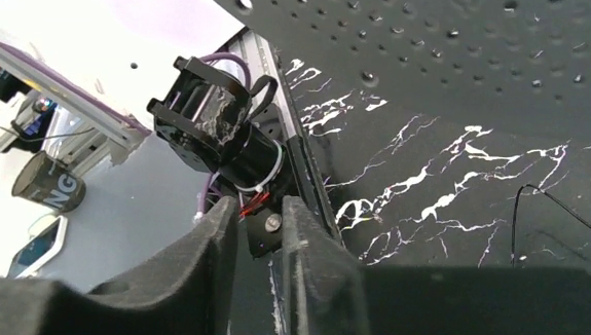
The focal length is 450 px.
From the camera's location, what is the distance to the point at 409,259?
0.34m

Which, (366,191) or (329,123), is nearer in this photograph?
(366,191)

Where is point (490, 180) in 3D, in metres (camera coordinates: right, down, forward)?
(0.142, 0.009, 0.329)

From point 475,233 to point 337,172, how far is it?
0.485 feet

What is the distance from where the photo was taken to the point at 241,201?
0.49m

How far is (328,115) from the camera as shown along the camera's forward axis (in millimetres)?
482

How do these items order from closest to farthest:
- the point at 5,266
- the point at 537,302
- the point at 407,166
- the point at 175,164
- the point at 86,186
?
the point at 537,302 → the point at 407,166 → the point at 175,164 → the point at 86,186 → the point at 5,266

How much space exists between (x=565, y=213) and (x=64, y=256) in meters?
0.69

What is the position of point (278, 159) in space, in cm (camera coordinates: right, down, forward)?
(-1.9, -0.8, 46.5)

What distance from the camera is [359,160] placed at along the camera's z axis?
419 millimetres

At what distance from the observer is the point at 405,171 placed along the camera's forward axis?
0.38 metres

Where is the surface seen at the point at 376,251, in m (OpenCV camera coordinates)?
(0.064, 0.066, 0.357)

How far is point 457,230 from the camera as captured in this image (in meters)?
0.33

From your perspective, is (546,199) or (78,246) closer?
(546,199)

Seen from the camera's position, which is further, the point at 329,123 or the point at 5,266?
the point at 5,266

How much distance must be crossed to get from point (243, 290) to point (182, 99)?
0.610 ft

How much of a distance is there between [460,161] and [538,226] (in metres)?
0.08

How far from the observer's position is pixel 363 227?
14.83 inches

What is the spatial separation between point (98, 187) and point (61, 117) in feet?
1.20

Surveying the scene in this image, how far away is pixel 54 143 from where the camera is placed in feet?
3.09

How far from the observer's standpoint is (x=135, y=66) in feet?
1.25

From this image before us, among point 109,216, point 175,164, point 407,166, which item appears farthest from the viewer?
point 109,216

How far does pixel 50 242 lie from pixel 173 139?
1.570 feet
